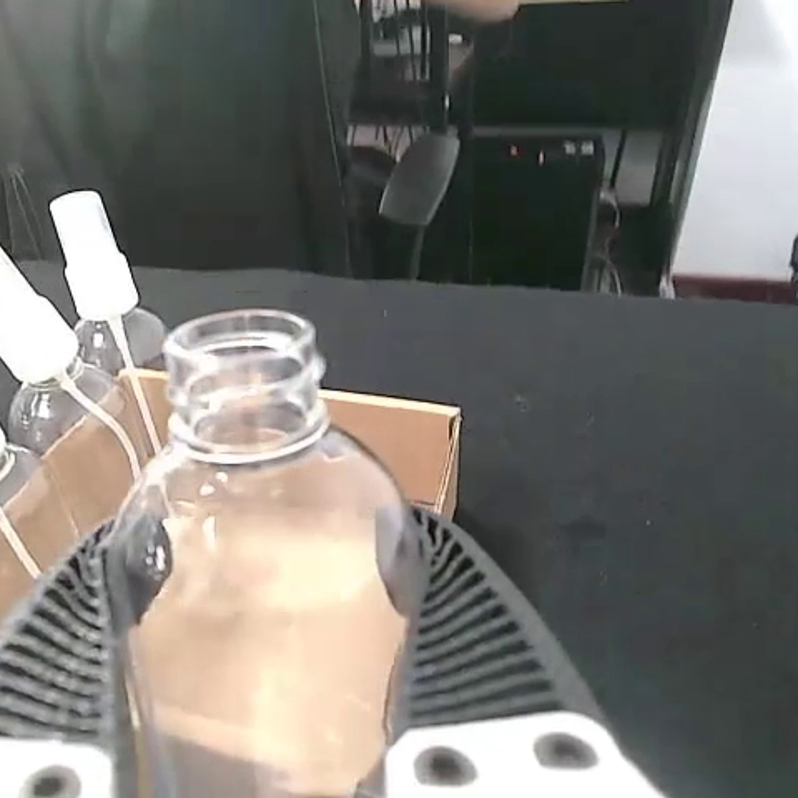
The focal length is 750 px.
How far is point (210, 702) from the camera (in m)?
0.10
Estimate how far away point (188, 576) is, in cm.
10.4
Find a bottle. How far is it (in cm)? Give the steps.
Position in the image: (265, 564)
Opposite edges: (108, 554), (418, 554)
Size in the image = 418 − 108 = 310 px
Actual size ≈ 4.5 cm
Distance = focal length × actual size ÷ size in the image = 750 × 4.5 ÷ 310 = 10.9 cm
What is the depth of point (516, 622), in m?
0.09
